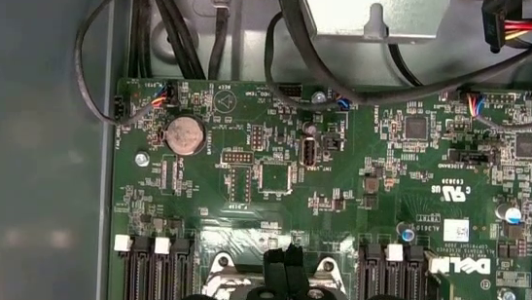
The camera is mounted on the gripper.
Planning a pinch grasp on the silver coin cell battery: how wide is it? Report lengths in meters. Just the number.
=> 0.022
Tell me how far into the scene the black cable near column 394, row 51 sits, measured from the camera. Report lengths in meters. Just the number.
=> 0.209
